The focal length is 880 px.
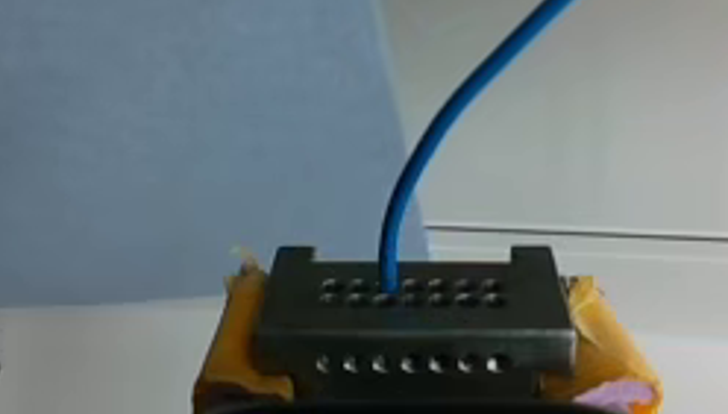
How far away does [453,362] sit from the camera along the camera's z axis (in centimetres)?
11.9

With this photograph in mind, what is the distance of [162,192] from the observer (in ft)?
2.420

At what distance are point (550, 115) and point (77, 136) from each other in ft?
1.305

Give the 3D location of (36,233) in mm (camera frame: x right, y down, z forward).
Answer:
(-290, 23, 799)

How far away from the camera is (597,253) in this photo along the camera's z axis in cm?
83.2

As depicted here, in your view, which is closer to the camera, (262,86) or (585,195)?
(262,86)

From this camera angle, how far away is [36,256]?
83.8 centimetres

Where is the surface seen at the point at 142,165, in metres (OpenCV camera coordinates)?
(-0.175, -0.033, 0.704)

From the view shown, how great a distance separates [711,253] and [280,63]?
1.465ft

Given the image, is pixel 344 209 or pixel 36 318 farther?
pixel 36 318

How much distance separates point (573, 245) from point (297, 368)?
75.6 cm

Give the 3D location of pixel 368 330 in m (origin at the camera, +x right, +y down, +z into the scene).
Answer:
(0.001, 0.016, 0.118)

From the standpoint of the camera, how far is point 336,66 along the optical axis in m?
0.607

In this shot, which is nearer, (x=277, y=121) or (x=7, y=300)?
(x=277, y=121)

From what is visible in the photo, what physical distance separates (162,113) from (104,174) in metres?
0.102

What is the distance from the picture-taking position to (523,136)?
2.653 ft

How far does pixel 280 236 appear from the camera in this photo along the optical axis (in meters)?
0.795

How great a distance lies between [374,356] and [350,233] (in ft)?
2.210

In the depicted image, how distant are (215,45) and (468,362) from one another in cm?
49.5

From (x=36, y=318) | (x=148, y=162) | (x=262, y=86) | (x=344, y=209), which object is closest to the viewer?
(x=262, y=86)

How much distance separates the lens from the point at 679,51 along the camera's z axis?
68.4 cm

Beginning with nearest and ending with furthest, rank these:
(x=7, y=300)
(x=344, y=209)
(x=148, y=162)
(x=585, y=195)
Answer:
(x=148, y=162) → (x=344, y=209) → (x=585, y=195) → (x=7, y=300)

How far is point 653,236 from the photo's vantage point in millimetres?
818
